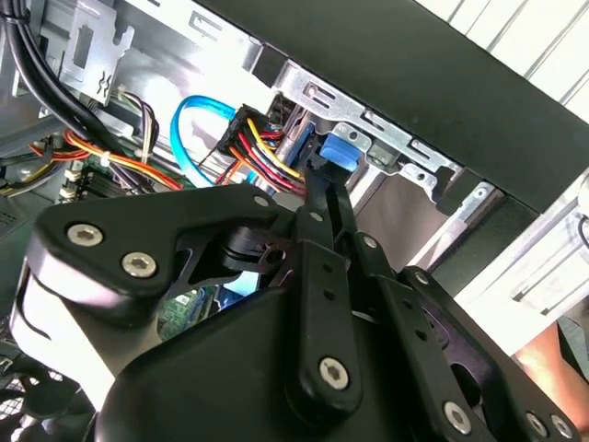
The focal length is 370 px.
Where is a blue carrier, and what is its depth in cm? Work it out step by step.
Pixel: (345, 151)
Edge pixels: (323, 143), (358, 161)
Apparent span = sqrt((358 - 323)^2 + (161 - 143)^2) = 39 px
Actual span: about 1.7 cm
Distance = focal length * actual span / apparent span = 370 * 1.7 / 39 = 16.1 cm
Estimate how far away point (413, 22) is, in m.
0.120
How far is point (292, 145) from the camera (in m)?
0.172
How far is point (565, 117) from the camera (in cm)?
13.1
